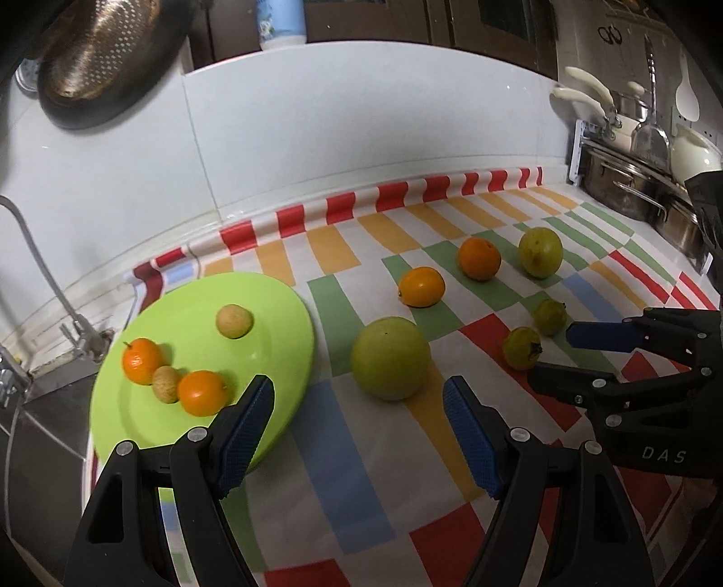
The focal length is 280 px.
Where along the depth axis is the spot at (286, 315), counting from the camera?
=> Approximately 21.1 cm.
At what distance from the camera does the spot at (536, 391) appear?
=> 12.5 cm.
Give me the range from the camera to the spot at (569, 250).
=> It's roughly 26.9 cm from the lens.
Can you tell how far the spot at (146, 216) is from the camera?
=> That's 26.7 cm.
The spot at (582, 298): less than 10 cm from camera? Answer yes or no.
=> No.
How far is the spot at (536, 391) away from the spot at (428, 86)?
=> It's about 39.4 cm.
